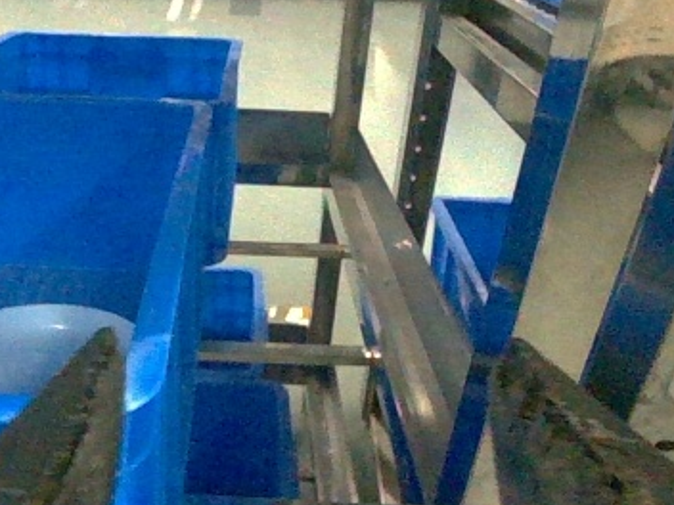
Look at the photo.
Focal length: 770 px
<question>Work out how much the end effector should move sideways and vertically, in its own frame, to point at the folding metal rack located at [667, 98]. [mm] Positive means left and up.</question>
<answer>[-148, -44]</answer>
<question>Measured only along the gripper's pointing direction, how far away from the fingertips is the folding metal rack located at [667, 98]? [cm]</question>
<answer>18.6</answer>
